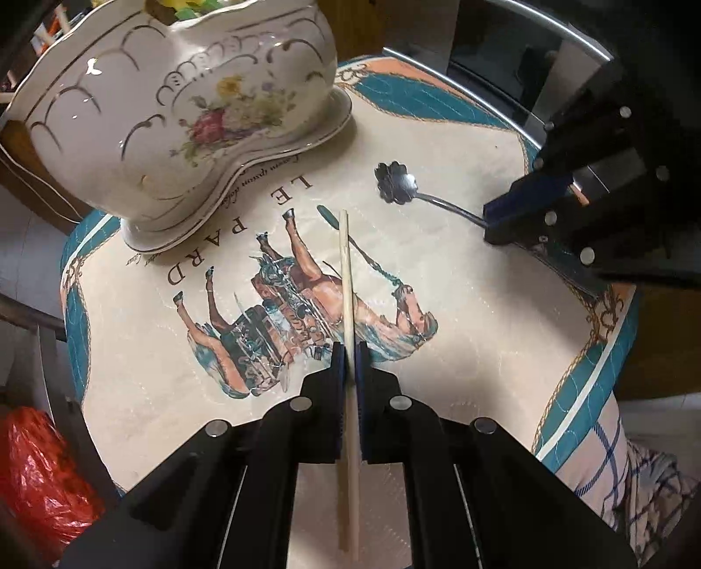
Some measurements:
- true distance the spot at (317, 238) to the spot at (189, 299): 8.4 cm.
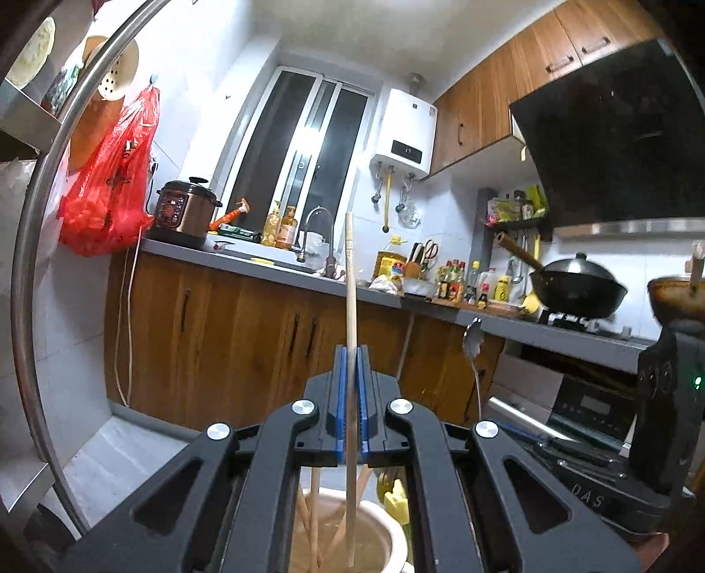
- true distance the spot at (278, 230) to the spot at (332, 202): 40.6 cm.
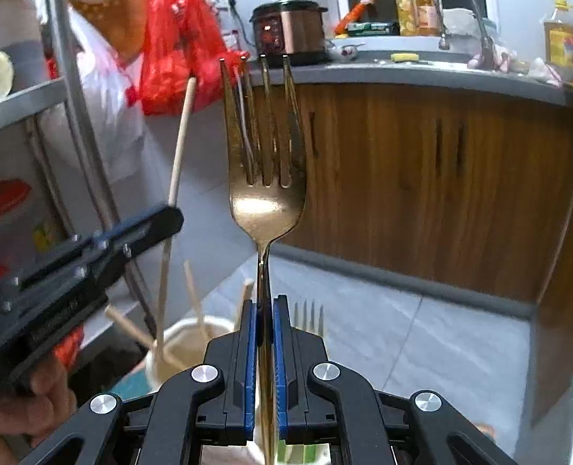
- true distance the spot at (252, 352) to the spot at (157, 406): 3.2 cm.
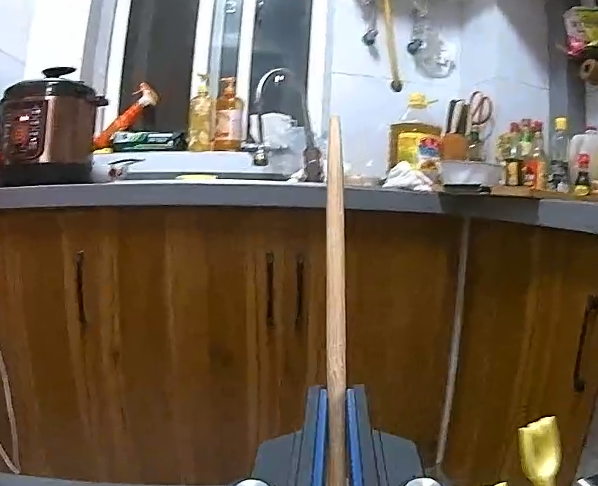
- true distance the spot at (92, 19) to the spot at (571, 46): 147.9 cm.
